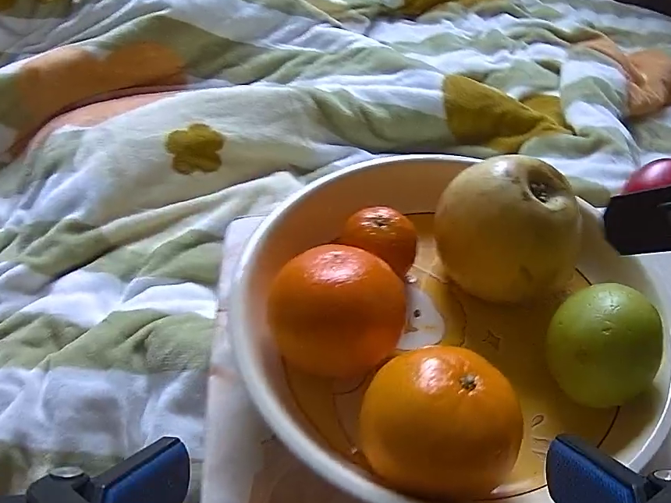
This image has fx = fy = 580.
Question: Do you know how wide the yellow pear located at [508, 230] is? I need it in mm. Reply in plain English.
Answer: For the yellow pear located at [508, 230], the width is 66 mm.

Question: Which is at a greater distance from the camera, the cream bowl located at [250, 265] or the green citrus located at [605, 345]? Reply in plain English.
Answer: Between the cream bowl located at [250, 265] and the green citrus located at [605, 345], the more distant from the lens is the cream bowl.

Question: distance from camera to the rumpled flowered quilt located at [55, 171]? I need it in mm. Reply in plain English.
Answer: The rumpled flowered quilt located at [55, 171] appears at a camera distance of 578 mm.

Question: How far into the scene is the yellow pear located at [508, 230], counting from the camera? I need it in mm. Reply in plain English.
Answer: Looking through the camera, the yellow pear located at [508, 230] is about 238 mm away.

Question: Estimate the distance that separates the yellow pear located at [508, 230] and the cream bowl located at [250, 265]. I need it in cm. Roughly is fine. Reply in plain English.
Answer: The segment joining the yellow pear located at [508, 230] and the cream bowl located at [250, 265] has a length of 11 cm.

